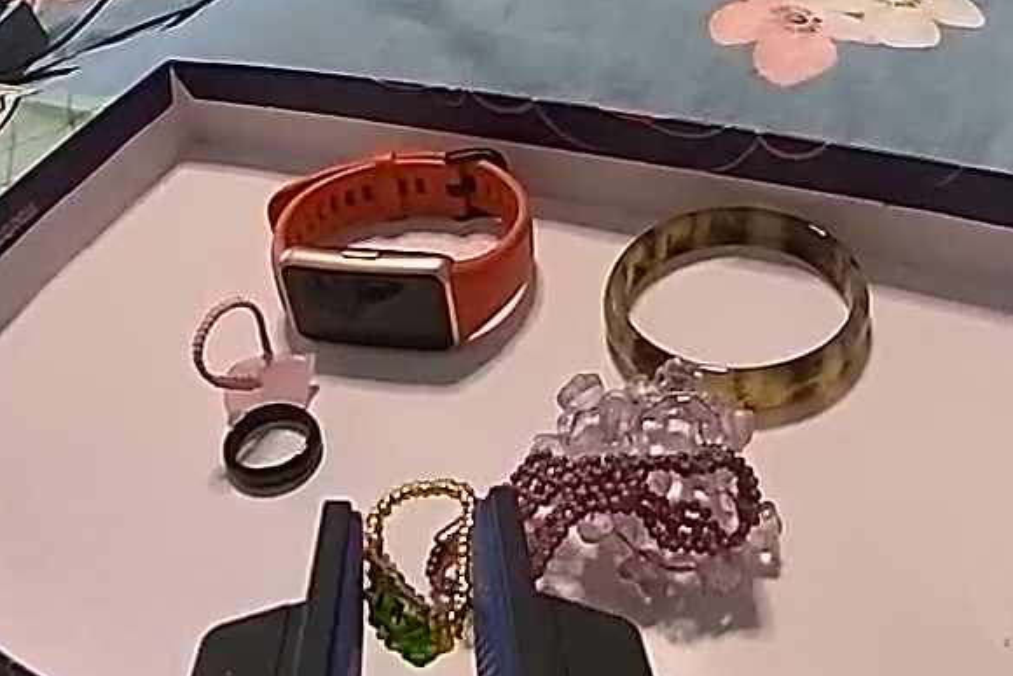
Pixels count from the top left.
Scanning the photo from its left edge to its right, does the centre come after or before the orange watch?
After.
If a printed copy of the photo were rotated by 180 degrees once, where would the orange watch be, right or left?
Right.
